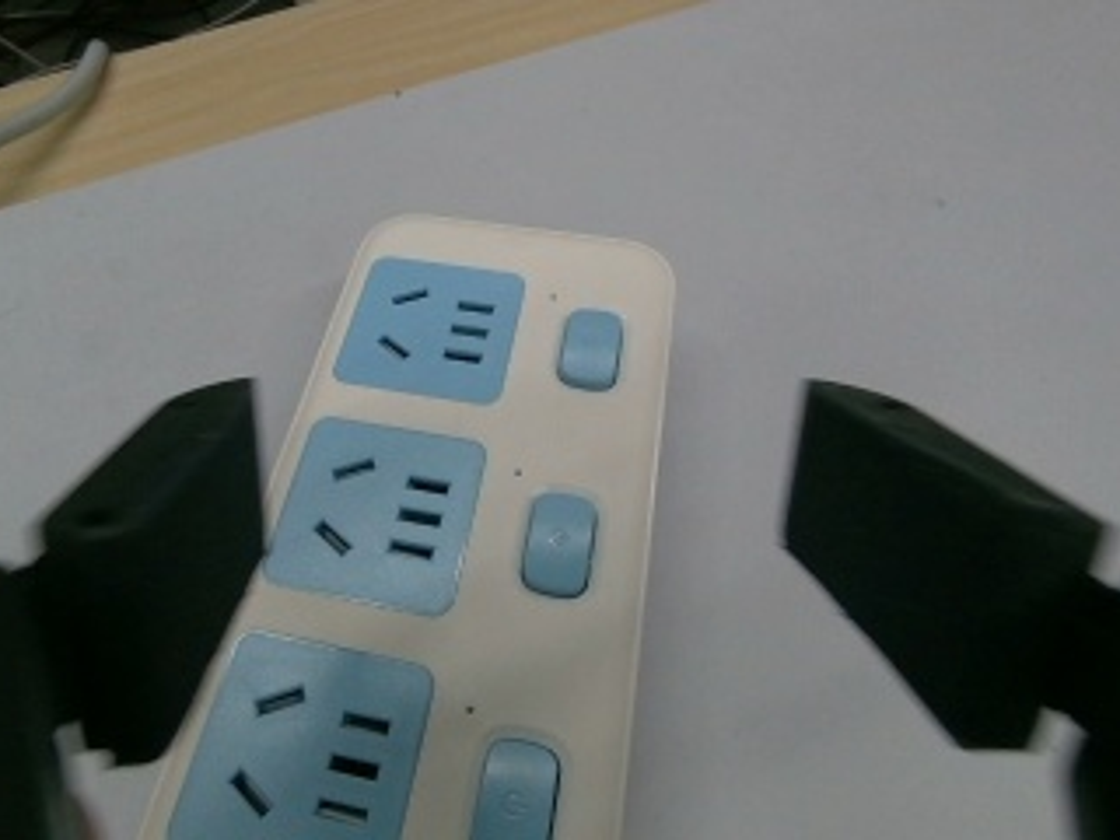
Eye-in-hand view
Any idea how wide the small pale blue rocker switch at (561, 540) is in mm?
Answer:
About 12 millimeters
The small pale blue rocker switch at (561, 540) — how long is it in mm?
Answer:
About 18 millimeters
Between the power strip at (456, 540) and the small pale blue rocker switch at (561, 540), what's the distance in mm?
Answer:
About 18 millimeters
